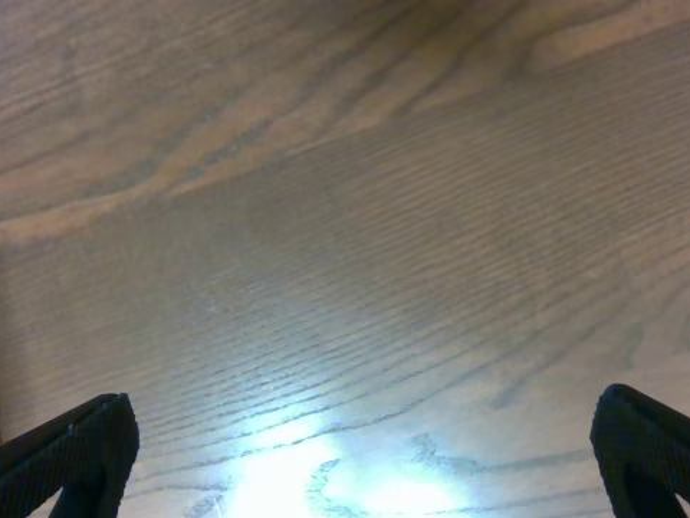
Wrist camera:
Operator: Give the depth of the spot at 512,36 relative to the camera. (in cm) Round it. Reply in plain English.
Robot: In camera coordinates, the spot at 512,36 has a depth of 26 cm.
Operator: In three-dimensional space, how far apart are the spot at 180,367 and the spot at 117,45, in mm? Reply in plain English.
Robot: The distance from the spot at 180,367 to the spot at 117,45 is 196 mm.
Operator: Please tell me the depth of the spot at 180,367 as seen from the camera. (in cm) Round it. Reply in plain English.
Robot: The camera is separated from the spot at 180,367 by 29 cm.
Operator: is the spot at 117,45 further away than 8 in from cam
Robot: Yes
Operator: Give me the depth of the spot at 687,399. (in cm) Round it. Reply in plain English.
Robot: The distance between the lens and the spot at 687,399 is 26 cm.
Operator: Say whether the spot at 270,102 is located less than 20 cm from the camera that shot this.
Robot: No
